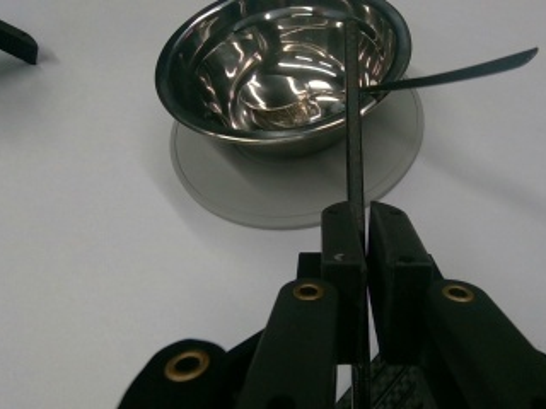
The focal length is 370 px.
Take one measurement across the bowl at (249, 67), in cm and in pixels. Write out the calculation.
Real span ≈ 12.6 cm
Opposite edges: (156, 77), (400, 77)
Span in the image = 400 - 156 = 244 px
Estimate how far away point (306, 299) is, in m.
0.068
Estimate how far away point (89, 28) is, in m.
0.324
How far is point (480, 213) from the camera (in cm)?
19.3
